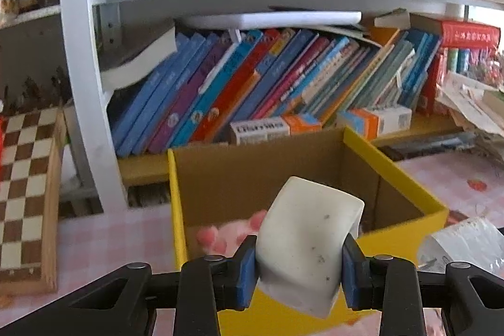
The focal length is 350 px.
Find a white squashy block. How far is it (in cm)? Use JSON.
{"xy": [308, 242], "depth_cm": 13.5}
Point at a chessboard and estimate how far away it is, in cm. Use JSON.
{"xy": [12, 200], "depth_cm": 33.5}
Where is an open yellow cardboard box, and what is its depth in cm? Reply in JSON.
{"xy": [400, 176], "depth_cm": 36.9}
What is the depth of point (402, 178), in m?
0.364
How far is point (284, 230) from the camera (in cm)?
13.9
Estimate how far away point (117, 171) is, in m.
0.463
